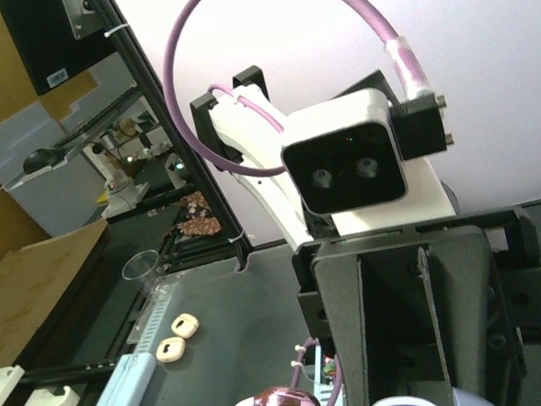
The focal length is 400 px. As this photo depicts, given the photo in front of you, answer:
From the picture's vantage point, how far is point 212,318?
749 mm

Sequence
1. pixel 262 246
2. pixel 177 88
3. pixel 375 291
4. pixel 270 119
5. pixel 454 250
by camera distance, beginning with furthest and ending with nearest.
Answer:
pixel 262 246
pixel 177 88
pixel 270 119
pixel 375 291
pixel 454 250

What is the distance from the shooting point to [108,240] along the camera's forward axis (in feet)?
9.392

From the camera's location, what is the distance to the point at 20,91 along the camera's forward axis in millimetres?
3555

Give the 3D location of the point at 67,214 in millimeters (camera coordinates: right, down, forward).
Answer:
(-1949, 114, 3618)

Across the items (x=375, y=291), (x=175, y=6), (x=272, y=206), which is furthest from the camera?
(x=175, y=6)

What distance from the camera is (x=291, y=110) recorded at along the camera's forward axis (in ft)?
2.319

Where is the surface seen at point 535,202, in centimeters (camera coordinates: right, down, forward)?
(42.9, -0.1, 70.5)

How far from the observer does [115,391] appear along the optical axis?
2.088 ft

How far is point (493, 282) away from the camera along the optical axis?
0.154 meters

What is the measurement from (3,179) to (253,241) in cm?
342.5

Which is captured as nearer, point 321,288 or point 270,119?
point 321,288

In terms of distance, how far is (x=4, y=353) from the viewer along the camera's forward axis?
1.988m

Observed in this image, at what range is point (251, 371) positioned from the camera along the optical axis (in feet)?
2.001

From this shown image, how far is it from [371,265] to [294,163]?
0.052 m

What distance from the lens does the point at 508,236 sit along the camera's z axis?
164 millimetres

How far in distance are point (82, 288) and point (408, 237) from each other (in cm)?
273.1

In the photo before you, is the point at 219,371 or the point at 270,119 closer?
the point at 270,119

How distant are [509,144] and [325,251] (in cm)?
65.6

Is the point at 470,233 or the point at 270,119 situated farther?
the point at 270,119

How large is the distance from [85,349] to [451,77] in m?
2.173

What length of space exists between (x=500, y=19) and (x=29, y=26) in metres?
0.731

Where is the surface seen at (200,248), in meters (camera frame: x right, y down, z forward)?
(-0.176, 0.112, 0.976)
